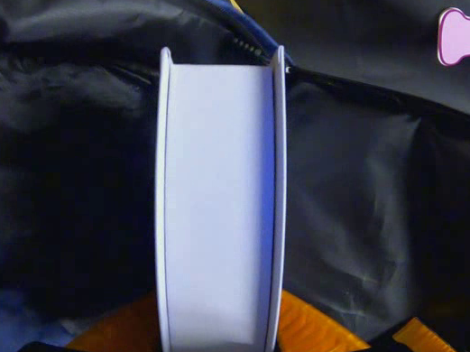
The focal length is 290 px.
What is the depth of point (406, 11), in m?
0.319
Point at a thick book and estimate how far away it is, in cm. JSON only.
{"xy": [219, 201], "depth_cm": 9.2}
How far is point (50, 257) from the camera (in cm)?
14.3
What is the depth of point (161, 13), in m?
0.120
